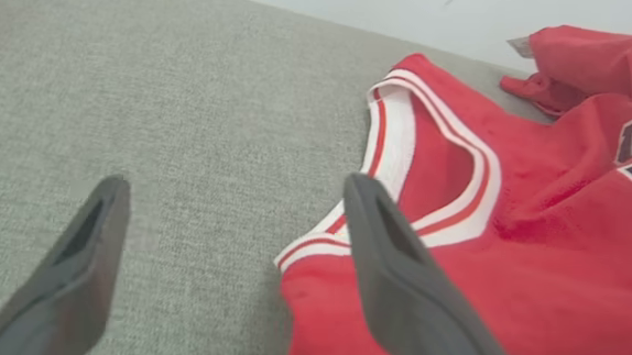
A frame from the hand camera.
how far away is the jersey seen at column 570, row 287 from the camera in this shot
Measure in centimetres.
Roughly 17.0cm.
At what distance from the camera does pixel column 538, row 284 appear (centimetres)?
About 16.9cm from the camera.
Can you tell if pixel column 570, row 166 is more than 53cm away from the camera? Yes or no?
no
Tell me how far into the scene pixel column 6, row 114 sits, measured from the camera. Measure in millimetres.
About 210mm.
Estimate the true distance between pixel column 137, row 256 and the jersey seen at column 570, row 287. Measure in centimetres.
~14.1cm
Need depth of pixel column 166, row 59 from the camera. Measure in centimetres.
Looks like 28.6cm.
